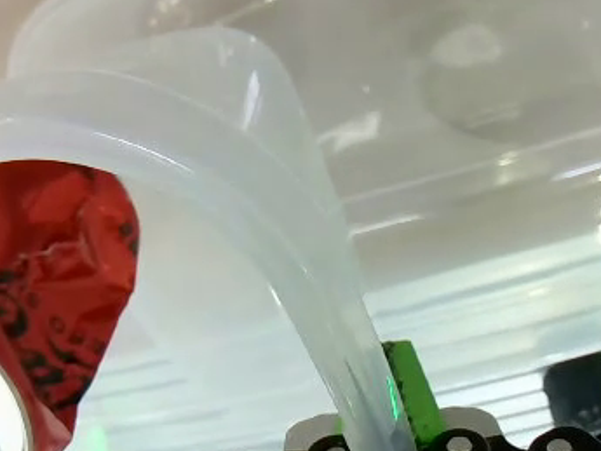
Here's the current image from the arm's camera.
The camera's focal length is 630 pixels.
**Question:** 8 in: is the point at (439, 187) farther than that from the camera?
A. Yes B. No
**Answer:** A

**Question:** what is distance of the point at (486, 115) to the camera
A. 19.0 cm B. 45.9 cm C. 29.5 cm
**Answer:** C

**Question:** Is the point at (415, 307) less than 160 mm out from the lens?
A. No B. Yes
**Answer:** A

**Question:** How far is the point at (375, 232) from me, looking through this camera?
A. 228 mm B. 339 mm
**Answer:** B

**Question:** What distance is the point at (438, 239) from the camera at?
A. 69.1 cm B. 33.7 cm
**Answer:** B

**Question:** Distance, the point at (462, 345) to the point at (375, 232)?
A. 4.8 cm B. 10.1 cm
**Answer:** B

